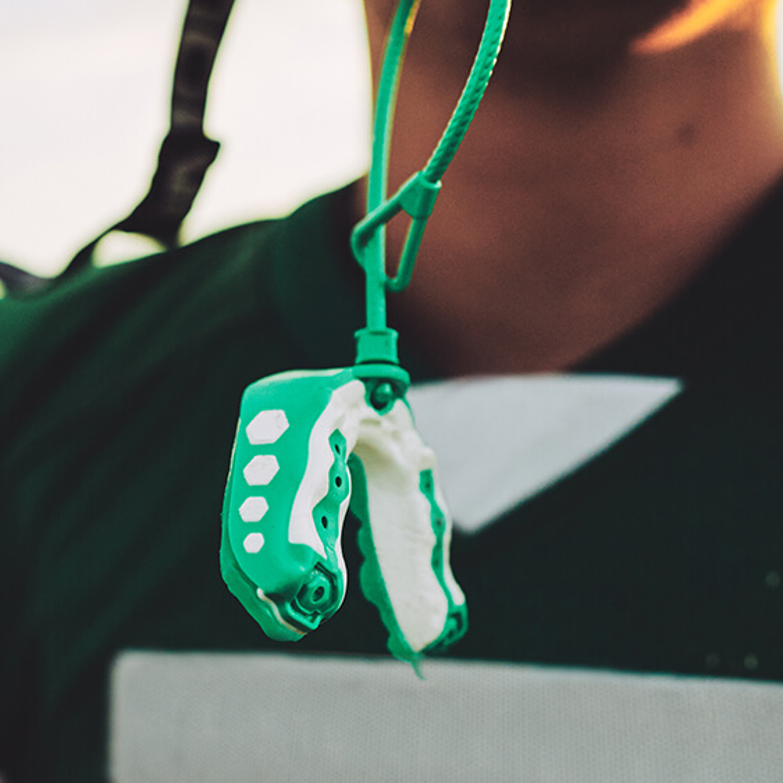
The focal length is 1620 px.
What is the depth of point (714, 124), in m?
0.546
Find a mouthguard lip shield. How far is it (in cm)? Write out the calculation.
Pixel: (316, 499)
Endpoints: (262, 380), (417, 658)
Size in the image = sqrt((417 - 262)^2 + (658 - 380)^2) = 318 px
Real size ≈ 7.5 cm
Depth = focal length * real size / size in the image = 1620 * 7.5 / 318 = 38.2 cm
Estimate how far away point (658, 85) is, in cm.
52.9
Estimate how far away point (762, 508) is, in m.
0.519
